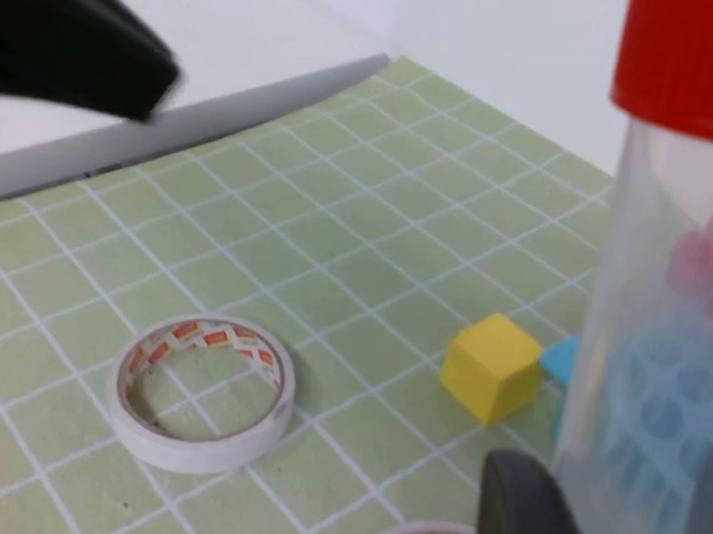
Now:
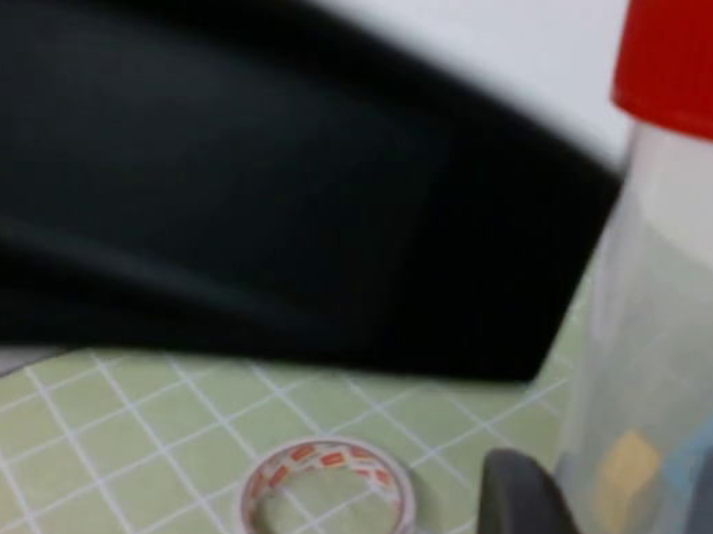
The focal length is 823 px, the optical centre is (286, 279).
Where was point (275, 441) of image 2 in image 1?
[157, 318]
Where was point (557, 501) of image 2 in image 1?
on the gripper
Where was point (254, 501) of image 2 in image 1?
[132, 376]
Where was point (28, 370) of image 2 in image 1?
out of view
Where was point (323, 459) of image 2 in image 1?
[206, 338]
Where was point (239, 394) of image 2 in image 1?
[123, 269]
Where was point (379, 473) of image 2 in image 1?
[262, 353]
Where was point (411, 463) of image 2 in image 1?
[295, 345]
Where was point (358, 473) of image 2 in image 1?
[241, 352]
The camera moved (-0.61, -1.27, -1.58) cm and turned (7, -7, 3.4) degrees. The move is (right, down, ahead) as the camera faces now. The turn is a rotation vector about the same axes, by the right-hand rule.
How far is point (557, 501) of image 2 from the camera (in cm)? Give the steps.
In image 1: it moves with the camera, so can't triangulate
Depth by eye ≈ 9.6 cm
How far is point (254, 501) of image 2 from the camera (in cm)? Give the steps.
In image 1: (132, 376)
Lens distortion: small
With the camera's turn undone = (132, 376) rotated by (-7, 7, -3.4) degrees = (241, 484)
Parallax in y = 484 - 501 = -17 px
Pixels from centre = 484 - 279 = 205 px
Depth = (focal length · move down - pixels from centre · move ahead) / parallax = (823 · (-1.27) - 205 · (-1.58)) / (-17) = (-1045.21 - (-323.9)) / (-17) = -721.31 / (-17) = 42.4 cm
